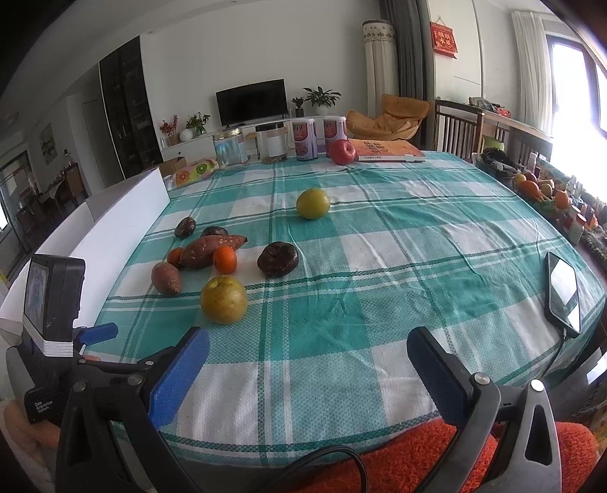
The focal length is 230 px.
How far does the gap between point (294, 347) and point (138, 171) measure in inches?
144.12

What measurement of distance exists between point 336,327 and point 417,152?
1.943 ft

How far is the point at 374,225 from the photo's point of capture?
340mm

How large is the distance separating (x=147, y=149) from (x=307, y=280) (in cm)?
347.0

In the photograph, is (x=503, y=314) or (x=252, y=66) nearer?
(x=503, y=314)

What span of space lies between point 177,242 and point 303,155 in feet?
1.379

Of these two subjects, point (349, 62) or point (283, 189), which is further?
point (349, 62)

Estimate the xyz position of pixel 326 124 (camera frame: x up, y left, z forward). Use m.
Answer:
(0.378, -0.054, 0.568)

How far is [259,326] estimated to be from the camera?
22.2 centimetres

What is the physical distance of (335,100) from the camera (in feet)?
7.880

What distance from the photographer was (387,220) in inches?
13.71

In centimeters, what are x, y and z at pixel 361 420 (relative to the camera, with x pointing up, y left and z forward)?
(-12.2, -4.1, 14.5)

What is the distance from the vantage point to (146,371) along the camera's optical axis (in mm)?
65

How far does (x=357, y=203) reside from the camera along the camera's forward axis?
39.4cm

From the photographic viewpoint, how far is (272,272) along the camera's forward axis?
26.1 cm

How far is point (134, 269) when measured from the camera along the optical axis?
12.39 inches

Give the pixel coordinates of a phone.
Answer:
(565, 292)

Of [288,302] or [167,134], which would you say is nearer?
[288,302]
